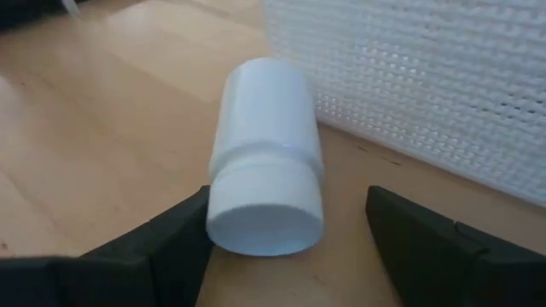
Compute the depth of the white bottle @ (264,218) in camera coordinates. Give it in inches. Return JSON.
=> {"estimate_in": 3.1}
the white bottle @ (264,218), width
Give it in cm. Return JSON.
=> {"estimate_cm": 3.6}
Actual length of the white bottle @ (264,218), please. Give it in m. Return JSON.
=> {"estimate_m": 0.074}
